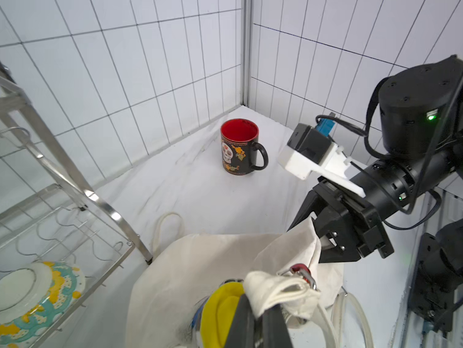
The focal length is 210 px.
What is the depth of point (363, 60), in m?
0.556
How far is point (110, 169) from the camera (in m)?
0.554
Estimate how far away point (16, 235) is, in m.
0.420
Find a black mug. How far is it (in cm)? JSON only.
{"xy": [238, 130], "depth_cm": 57.8}
